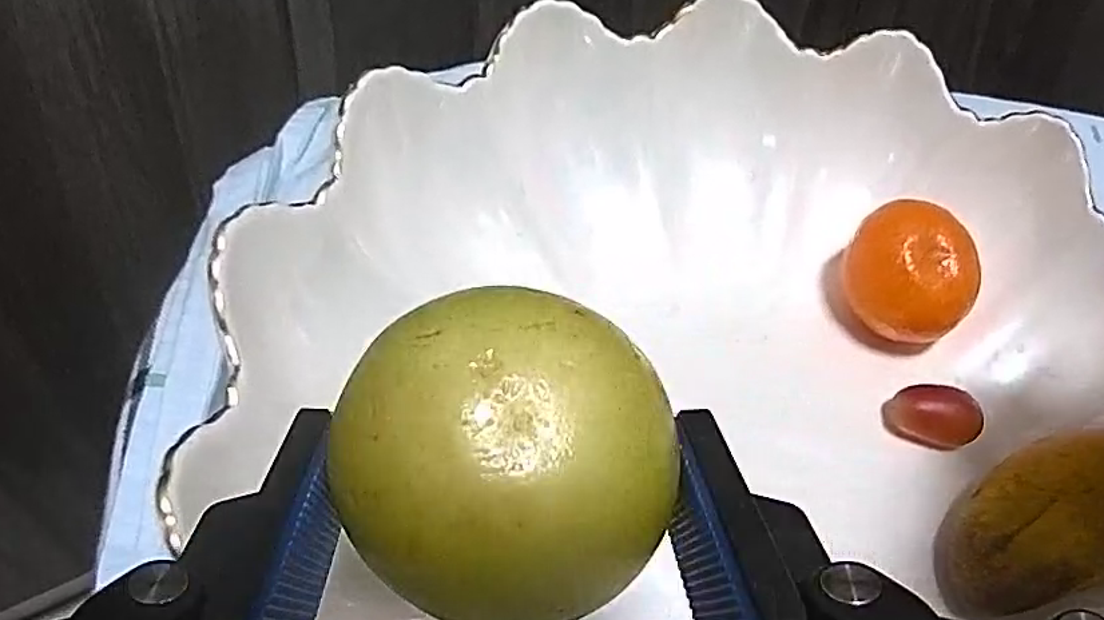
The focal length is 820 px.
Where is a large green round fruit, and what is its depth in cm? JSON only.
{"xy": [503, 458], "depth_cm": 8.9}
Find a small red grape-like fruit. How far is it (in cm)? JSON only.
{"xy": [930, 417], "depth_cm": 21.2}
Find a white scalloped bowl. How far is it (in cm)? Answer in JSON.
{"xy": [646, 126], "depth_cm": 25.8}
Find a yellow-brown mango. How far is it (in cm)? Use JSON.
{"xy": [1056, 519], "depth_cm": 16.5}
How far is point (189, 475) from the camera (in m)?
0.14
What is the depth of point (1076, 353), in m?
0.22
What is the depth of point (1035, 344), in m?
0.23
